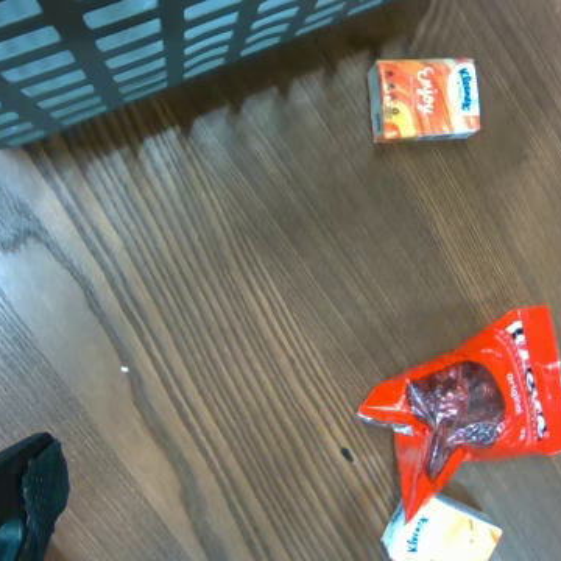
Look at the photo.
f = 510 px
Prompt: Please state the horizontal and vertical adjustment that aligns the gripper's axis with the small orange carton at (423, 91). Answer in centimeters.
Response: 7.3 cm right, 3.7 cm up

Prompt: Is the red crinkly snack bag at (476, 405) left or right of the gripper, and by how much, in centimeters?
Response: 10.8 cm right

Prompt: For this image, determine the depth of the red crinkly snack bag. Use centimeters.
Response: approximately 34.2 cm

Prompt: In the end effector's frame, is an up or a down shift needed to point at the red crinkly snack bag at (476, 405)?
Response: down

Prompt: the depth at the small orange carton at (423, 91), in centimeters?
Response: approximately 34.7 cm

